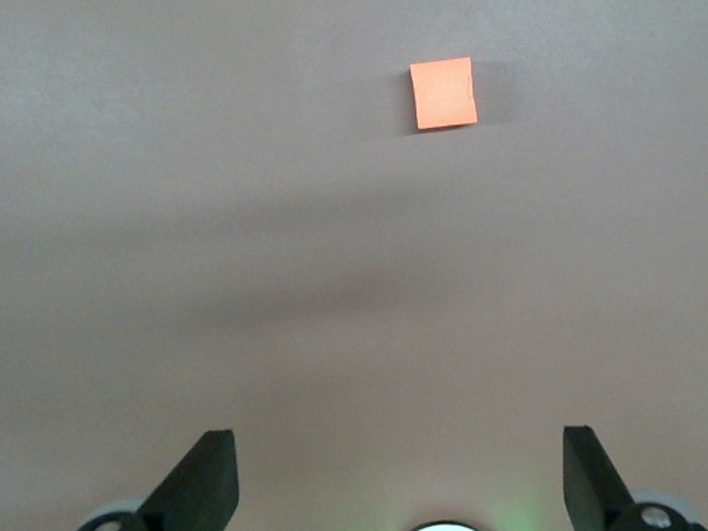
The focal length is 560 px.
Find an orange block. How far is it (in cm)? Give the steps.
Location: (444, 98)
Edge pixels: (440, 60), (448, 126)
Size in the image = √((448 - 440)² + (126 - 60)²) = 66 px
Physical size ≈ 6.6 cm
Distance = focal length × physical size / size in the image = 560 × 6.6 / 66 = 56.0 cm
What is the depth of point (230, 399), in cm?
69.1
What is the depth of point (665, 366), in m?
0.676
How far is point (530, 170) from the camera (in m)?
0.619
